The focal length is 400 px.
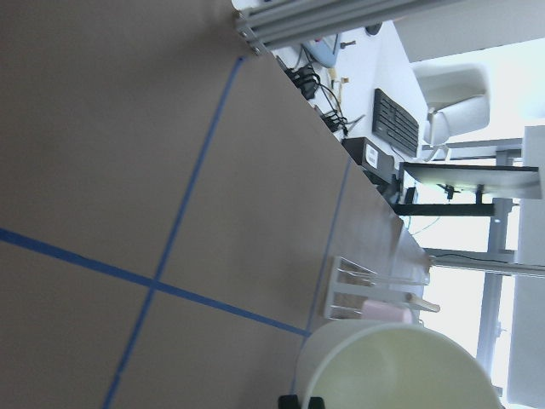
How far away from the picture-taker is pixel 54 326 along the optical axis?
0.38m

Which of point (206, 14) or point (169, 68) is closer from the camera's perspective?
point (169, 68)

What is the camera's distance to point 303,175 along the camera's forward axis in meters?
0.74

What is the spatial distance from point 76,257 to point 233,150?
266 mm

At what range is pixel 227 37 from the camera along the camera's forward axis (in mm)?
559

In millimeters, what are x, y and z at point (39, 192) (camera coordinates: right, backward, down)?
(-214, -363, -13)

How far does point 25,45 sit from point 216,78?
9.61 inches

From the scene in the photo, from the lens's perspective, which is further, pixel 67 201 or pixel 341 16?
pixel 341 16

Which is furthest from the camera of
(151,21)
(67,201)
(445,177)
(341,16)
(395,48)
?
(395,48)

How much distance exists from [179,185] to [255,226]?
0.17 metres

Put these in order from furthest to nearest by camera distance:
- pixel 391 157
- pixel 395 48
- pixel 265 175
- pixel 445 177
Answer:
pixel 395 48
pixel 391 157
pixel 445 177
pixel 265 175

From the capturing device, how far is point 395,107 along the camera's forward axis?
137.7 centimetres

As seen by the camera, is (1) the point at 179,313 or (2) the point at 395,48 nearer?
(1) the point at 179,313

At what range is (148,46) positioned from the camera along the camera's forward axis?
1.493 ft

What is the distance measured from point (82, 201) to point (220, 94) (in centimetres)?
24.8

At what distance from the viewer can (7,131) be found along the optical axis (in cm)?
34.0

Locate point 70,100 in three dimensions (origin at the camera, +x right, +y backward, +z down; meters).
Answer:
(-0.197, -0.385, -0.103)

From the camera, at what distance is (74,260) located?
15.38 inches

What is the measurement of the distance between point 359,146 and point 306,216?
0.39m

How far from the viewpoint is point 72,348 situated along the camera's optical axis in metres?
0.39

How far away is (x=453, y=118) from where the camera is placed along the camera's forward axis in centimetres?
249.0

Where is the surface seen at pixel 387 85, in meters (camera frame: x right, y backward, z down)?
(0.393, -1.354, -0.414)

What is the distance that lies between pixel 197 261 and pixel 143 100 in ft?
0.70
